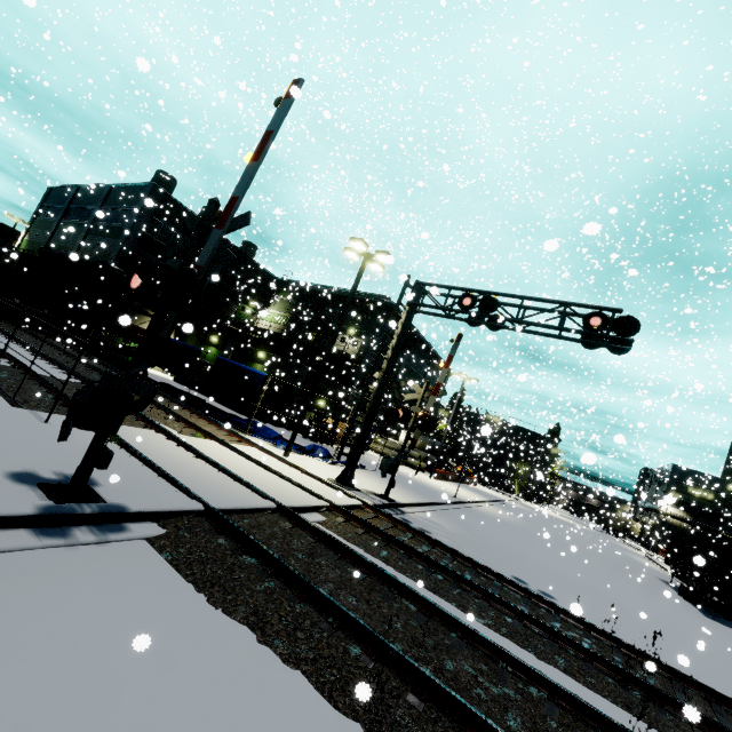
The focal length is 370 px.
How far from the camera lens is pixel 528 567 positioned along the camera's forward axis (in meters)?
13.9

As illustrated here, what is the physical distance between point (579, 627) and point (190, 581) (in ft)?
30.7

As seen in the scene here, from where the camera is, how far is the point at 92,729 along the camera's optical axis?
2.75m

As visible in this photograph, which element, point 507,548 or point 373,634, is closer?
point 373,634

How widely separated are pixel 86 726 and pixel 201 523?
3.86 meters

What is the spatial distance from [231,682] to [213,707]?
368 millimetres

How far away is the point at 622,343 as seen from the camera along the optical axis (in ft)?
40.0

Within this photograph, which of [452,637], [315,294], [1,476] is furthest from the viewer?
[315,294]

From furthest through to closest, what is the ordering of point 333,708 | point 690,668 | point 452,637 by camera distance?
point 690,668
point 452,637
point 333,708

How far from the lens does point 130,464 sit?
7.67 metres

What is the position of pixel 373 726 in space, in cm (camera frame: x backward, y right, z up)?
(-374, 8, -369)

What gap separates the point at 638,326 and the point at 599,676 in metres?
8.79

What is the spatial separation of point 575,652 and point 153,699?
25.4 feet

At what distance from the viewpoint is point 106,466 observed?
564cm

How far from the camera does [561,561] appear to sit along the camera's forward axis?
1820cm

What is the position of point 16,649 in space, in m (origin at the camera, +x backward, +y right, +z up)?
(-3.12, -2.98, -2.42)

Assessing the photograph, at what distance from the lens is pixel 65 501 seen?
5160 mm

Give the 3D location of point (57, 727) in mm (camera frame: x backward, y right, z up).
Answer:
(-2666, -2245, -2637)

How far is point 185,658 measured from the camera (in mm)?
3689

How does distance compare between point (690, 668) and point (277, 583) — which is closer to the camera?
point (277, 583)

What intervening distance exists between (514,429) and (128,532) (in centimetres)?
6985

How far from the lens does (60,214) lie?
39438mm

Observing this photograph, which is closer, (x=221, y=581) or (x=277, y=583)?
(x=221, y=581)
